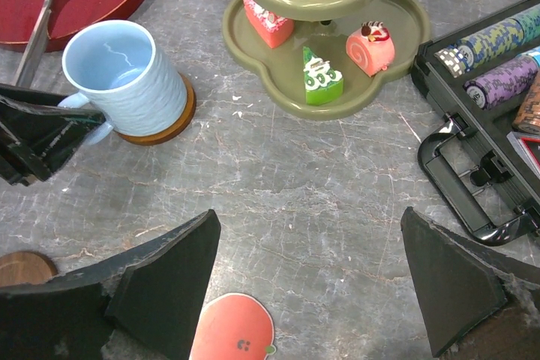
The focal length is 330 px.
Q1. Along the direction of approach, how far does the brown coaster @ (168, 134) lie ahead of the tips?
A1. 207 millimetres

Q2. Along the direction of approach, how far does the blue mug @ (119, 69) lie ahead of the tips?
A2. 258 millimetres

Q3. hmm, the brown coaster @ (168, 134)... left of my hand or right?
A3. left

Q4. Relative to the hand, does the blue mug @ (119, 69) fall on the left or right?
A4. left

